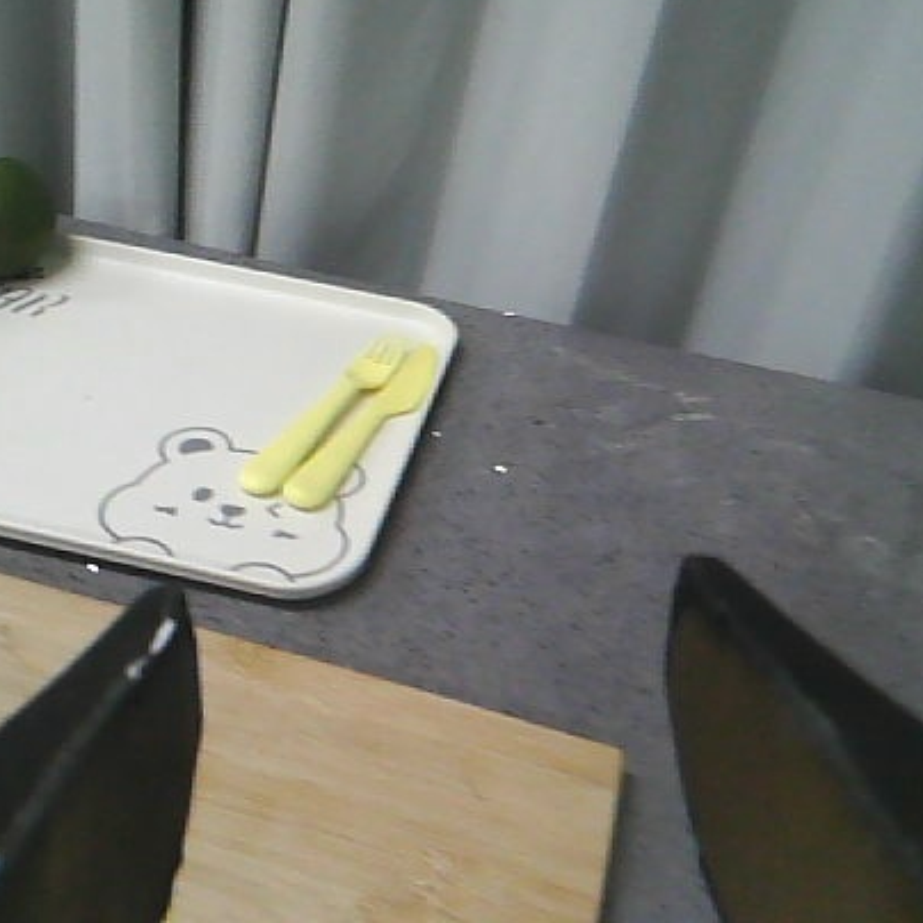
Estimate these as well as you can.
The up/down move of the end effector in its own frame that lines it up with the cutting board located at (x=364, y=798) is 8.0 in down.
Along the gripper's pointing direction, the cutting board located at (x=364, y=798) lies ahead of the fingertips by 8.0 in.
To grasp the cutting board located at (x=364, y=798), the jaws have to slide left.
